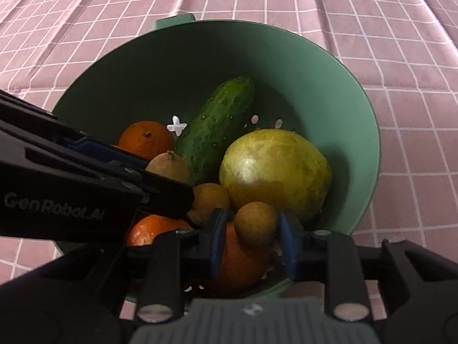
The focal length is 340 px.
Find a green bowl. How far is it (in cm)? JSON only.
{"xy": [161, 75], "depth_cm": 24.8}
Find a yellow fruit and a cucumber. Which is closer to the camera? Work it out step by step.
Yellow fruit: pixel (255, 222), depth ≈ 14.0 cm
Cucumber: pixel (215, 127), depth ≈ 22.4 cm
Depths: 14.0 < 22.4
Answer: yellow fruit
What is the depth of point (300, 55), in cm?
22.5
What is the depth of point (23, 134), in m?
0.091
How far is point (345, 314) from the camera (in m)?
0.057
